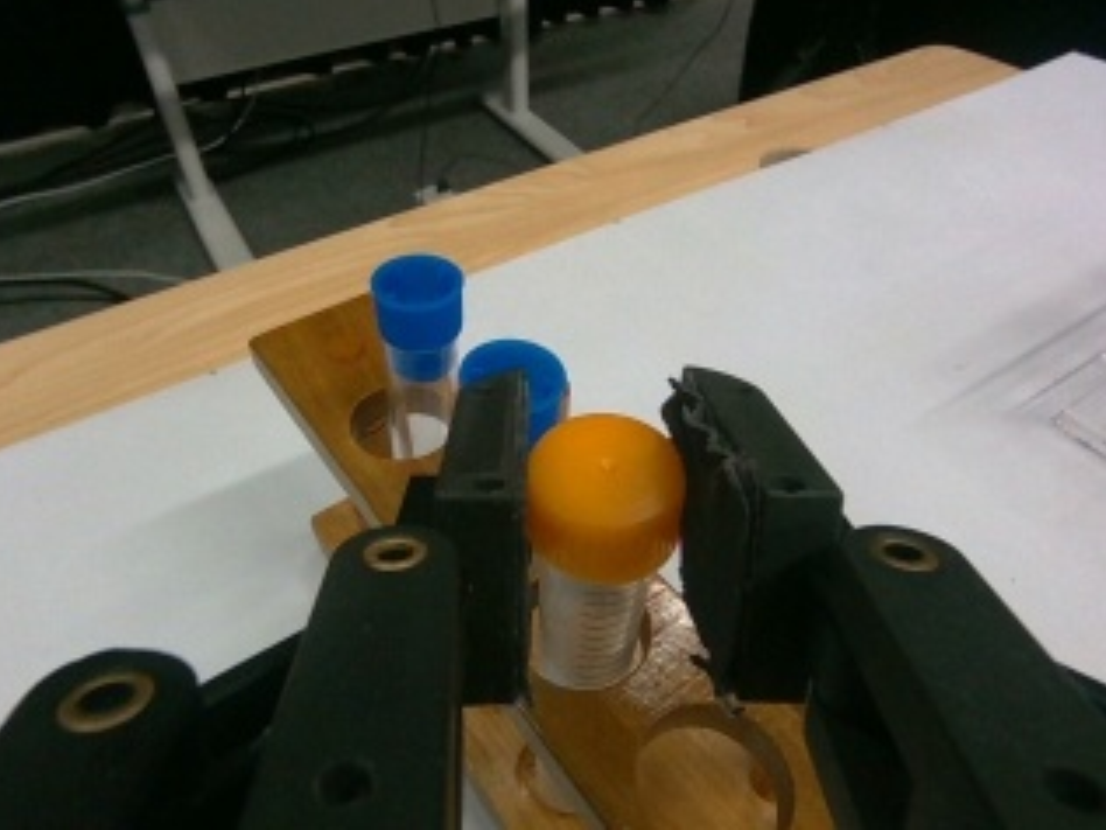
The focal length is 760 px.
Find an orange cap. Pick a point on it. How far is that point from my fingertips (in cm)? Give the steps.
Where the fingertips would meet: at (601, 454), depth ≈ 11.2 cm
Orange cap: at (607, 481), depth ≈ 8.6 cm
Forward = object depth − fingertip depth = 8.6 − 11.2 = -2.6 cm
Right of the fingertips ≈ -0.2 cm
Down from the fingertips ≈ 0.1 cm
Distance = √(forward² + right² + down²) = √((-2.6)² + (-0.2)² + 0.1²) = 2.6 cm
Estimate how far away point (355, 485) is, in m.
0.150
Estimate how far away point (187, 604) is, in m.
0.227
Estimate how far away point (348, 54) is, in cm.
197.9
